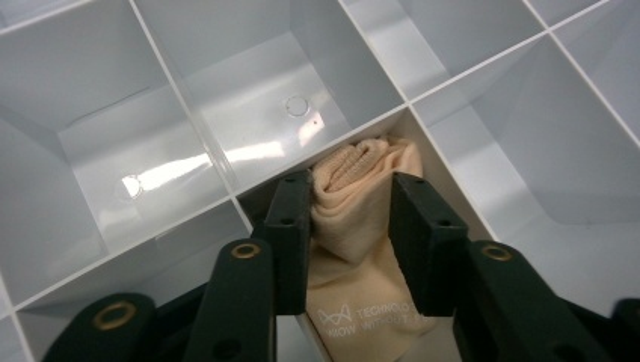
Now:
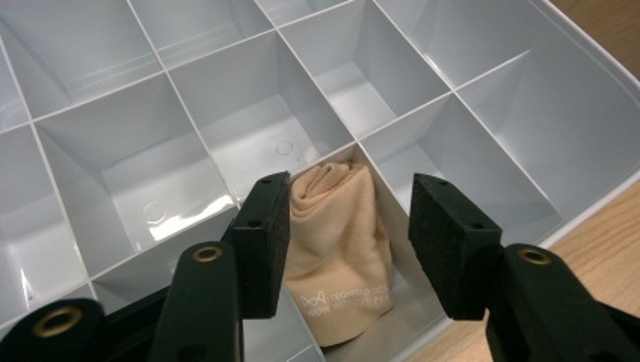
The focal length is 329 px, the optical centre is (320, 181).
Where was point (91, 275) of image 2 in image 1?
[17, 297]
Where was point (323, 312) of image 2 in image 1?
[348, 333]
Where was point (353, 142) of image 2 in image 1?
[402, 106]
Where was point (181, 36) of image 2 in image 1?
out of view
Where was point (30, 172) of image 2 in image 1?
out of view
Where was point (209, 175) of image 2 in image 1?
[198, 140]
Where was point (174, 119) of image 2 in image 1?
[148, 64]
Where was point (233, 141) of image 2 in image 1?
[229, 94]
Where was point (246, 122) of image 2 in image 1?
[247, 70]
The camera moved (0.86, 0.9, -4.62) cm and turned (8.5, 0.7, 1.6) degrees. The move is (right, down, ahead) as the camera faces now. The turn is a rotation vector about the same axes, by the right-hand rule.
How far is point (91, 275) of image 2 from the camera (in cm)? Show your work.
Same point in image 1: (17, 297)
Lens distortion: small
Corrected for the turn = (17, 297) rotated by (-8.5, -0.7, -1.6) degrees = (-8, 367)
Disparity in x = -8 - 91 = -99 px
Pixels from centre = -8 - 320 = -328 px
Depth = (focal length * move right - pixels from centre * move ahead) / disparity = (329 * 0.86 - (-328) * (-4.62)) / (-99) = (282.94 - 1515.36) / (-99) = -1232.42 / (-99) = 12.4 cm
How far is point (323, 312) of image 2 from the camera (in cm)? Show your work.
Same point in image 1: (348, 333)
Lens distortion: small
Corrected for the turn = (348, 333) rotated by (-8.5, -0.7, -1.6) degrees = (351, 396)
Disparity in y = 396 - 312 = 84 px
Pixels from centre = 396 - 181 = 215 px
Depth = (focal length * move down - pixels from centre * move ahead) / disparity = (329 * 0.9 - 215 * (-4.62)) / 84 = (296.1 - (-993.3)) / 84 = 1289.4 / 84 = 15.4 cm
